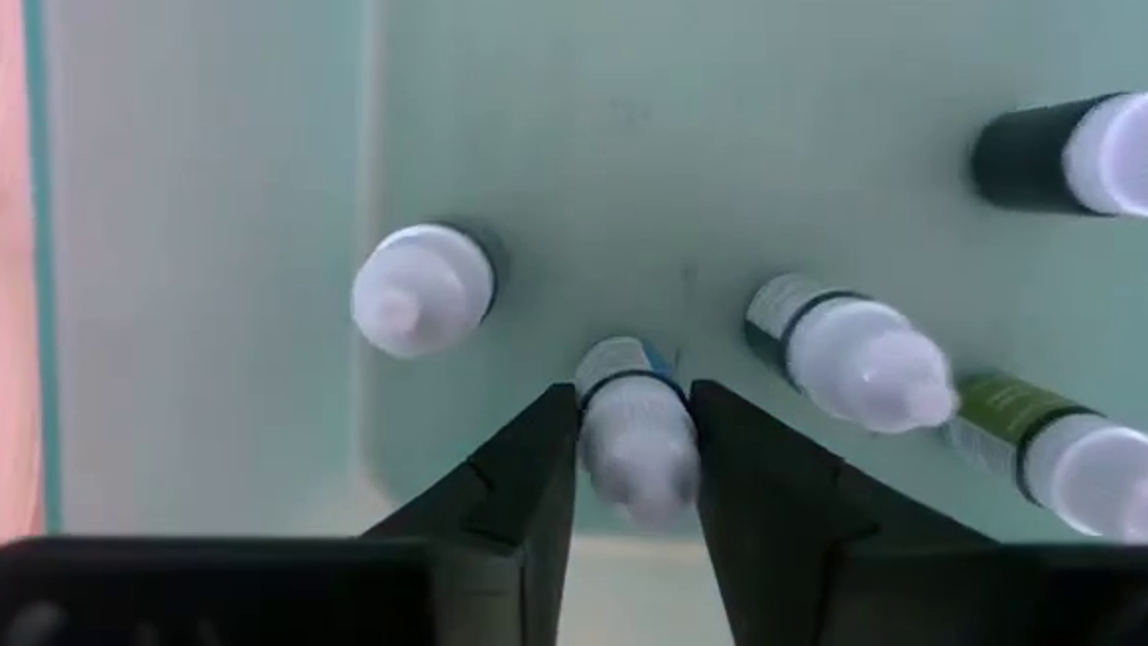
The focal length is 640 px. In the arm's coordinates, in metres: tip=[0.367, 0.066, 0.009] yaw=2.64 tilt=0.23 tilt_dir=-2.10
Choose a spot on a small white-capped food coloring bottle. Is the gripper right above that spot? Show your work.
Small white-capped food coloring bottle: at (633, 438)
Where the gripper would land: (639, 408)
Error right in the picture ~ -0.004 m
Error up in the picture ~ 0.005 m (measured in the arm's xy plane; from this camera angle, the point appears below the landing spot)
Picture right, in the arm's axes = (cos(yaw), sin(yaw)) = (cos(2.64), sin(2.64)) = (-0.877, 0.481)
Picture up, in the arm's axes = (-sin(yaw), cos(yaw)) = (-0.481, -0.877)
Move = error right * picture right + error up * picture up = -0.004 * (-0.877, 0.481) + 0.005 * (-0.481, -0.877) = (0.001, -0.006) m
Target = tip + move = (0.367, 0.066) + (0.001, -0.006) = (0.368, 0.060) m
Distance to move = sqrt(0.001**2 + (-0.006)**2) = 0.006 m
Lined up (within 0.02 m)? 0.006 < 0.02, so yes
